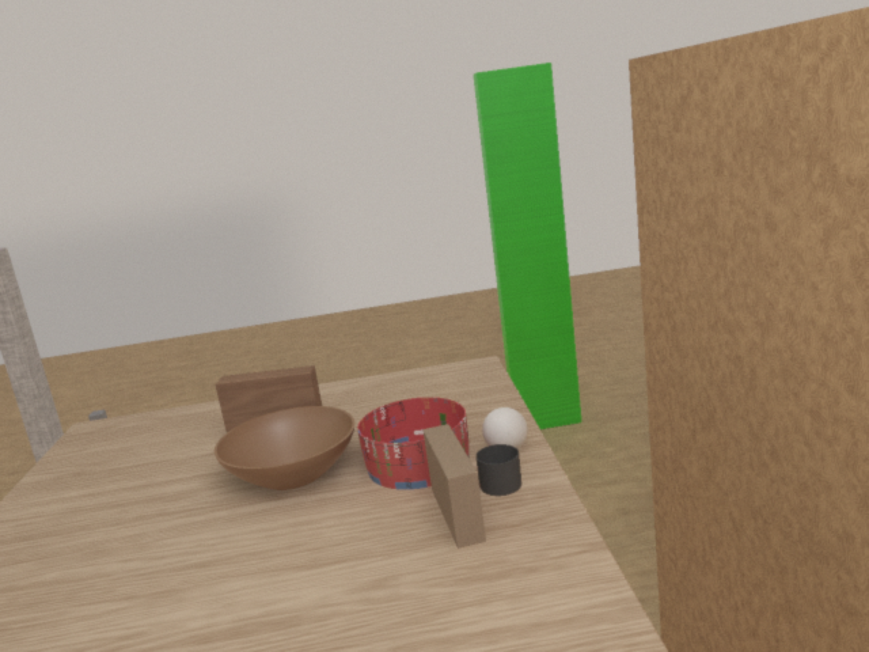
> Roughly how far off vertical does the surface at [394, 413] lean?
1 degree.
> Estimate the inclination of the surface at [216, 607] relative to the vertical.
90 degrees.
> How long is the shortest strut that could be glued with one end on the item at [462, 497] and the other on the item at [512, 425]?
3 inches.
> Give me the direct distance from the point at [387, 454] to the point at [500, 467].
6 inches.
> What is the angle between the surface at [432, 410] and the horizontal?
89 degrees.
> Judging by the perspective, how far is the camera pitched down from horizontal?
16 degrees.
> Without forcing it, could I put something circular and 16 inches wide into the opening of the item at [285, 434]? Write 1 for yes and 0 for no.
0
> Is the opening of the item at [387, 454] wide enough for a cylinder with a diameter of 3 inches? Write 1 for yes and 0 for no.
1
